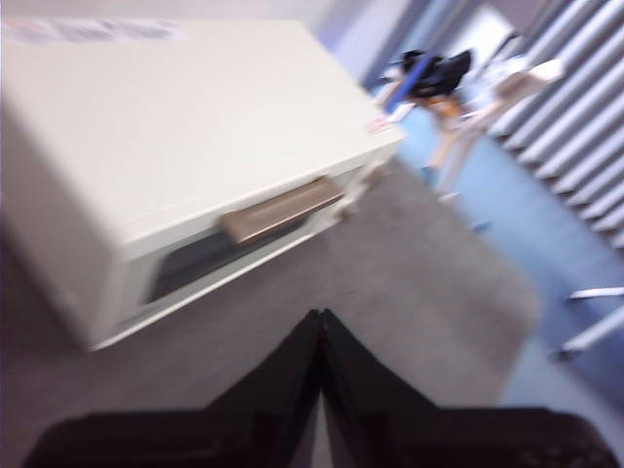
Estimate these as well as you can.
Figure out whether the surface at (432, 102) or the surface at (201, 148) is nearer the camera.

the surface at (201, 148)

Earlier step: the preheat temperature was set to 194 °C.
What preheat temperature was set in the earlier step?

194 °C

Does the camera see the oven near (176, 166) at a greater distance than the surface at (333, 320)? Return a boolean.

true

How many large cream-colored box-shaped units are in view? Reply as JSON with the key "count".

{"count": 1}

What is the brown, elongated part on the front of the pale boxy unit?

It looks like a handle.

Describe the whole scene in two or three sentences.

A blurry, tilted view shows a large cream-colored box-shaped unit with a brown handle and a dark front opening, on a dark grey surface. Dark gripper fingers show at the bottom edge. On the right are a blue area, a pale ridged surface and some blurred clutter.

